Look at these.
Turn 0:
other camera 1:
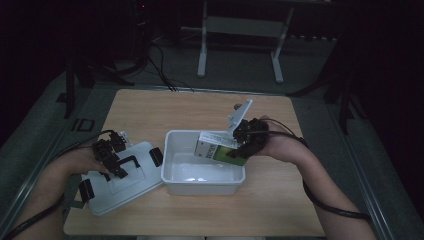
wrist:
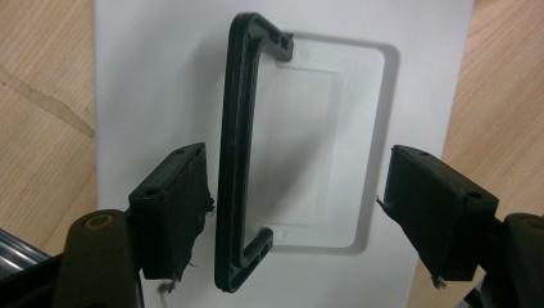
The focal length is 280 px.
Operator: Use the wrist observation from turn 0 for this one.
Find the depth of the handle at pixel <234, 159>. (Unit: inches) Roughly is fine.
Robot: 4 inches.
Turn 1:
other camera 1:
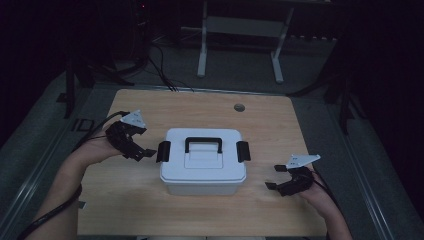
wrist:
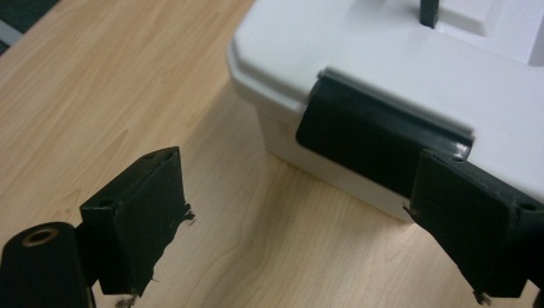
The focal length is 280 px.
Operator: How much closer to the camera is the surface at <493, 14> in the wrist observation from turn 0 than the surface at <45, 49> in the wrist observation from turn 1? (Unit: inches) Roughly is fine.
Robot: 7 inches.
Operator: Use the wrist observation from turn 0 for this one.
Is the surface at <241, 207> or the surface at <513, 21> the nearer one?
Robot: The surface at <241, 207>.
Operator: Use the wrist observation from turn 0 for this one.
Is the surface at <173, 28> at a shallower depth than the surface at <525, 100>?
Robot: Yes.
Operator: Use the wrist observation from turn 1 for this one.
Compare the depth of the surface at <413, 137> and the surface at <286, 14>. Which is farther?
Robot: The surface at <286, 14>.
